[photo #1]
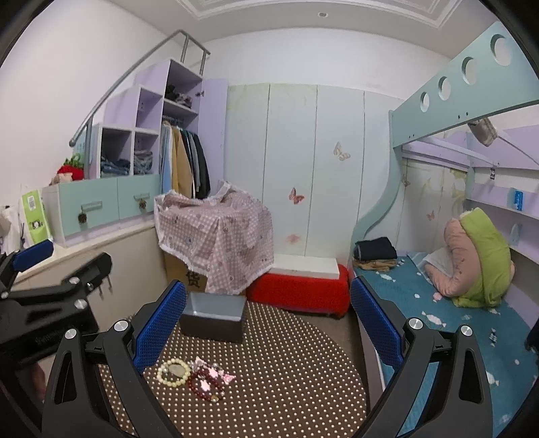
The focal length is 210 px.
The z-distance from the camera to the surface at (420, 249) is one hundred forty-nine centimetres.
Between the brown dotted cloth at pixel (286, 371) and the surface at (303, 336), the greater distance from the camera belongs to the surface at (303, 336).
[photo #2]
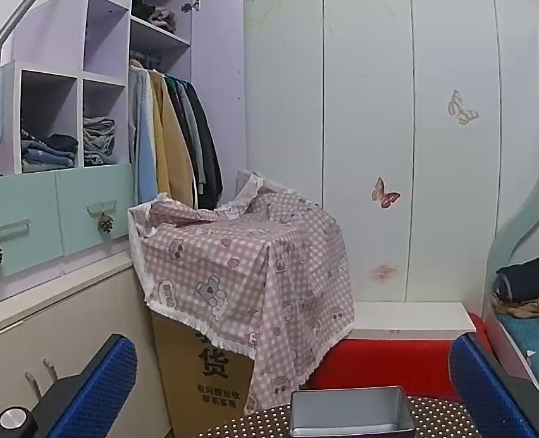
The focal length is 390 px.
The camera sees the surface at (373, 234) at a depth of one hundred seventy-three centimetres.
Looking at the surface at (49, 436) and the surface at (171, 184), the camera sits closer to the surface at (49, 436).
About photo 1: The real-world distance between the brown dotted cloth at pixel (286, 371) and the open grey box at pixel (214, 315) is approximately nineteen centimetres.
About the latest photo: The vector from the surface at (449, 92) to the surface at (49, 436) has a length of one hundred seventy-nine centimetres.
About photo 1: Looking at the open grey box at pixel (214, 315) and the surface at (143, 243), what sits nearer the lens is the open grey box at pixel (214, 315).
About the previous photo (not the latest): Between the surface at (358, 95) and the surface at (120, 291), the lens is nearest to the surface at (120, 291).
